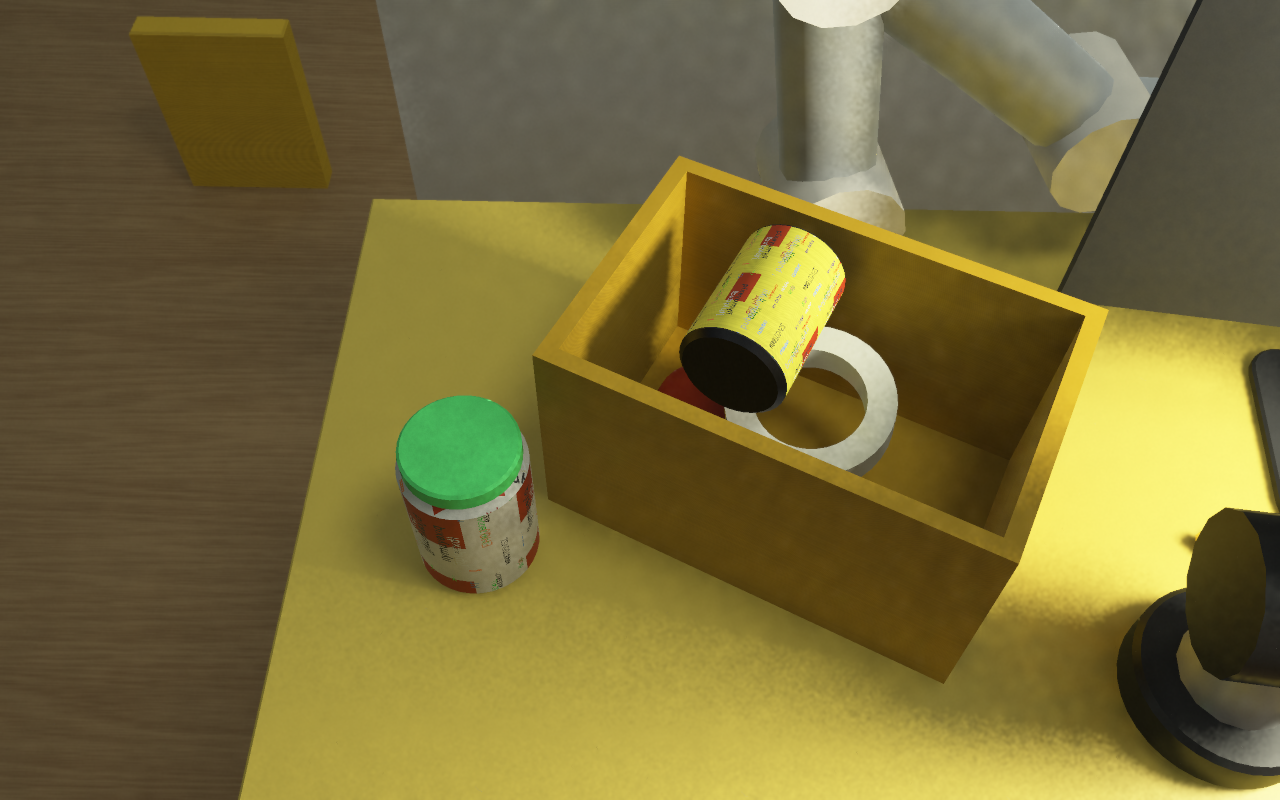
Query: From where this photo was taken, how far away is pixel (x=1210, y=601)?
1. 99.7 centimetres 2. 62.7 centimetres
Result: 2
Query: Could you work out the distance between the jar at (x=468, y=493) and the can at (x=763, y=319)?
1. 20.7 centimetres 2. 11.9 centimetres
Result: 1
Query: Depth reading at pixel (x=1110, y=777)?
1. 135.5 centimetres 2. 267.1 centimetres 3. 526.7 centimetres 4. 68.7 centimetres
Result: 4
Query: How much distance separates the camera from the jar at (x=468, y=493)?
1. 136.1 centimetres 2. 65.5 centimetres 3. 282.8 centimetres 4. 587.4 centimetres
Result: 2
Query: What's the distance to the can at (x=763, y=319) from the camera position?
1. 25.9 centimetres 2. 41.7 centimetres 3. 67.2 centimetres 4. 16.0 centimetres
Result: 3
Query: how far is pixel (x=1267, y=425) from pixel (x=1186, y=196) in real life
1. 26.7 centimetres 2. 44.9 centimetres
Result: 1
Query: What distance separates pixel (x=1147, y=650) from the camera?
1. 42.4 centimetres 2. 25.7 centimetres 3. 70.0 centimetres
Result: 3
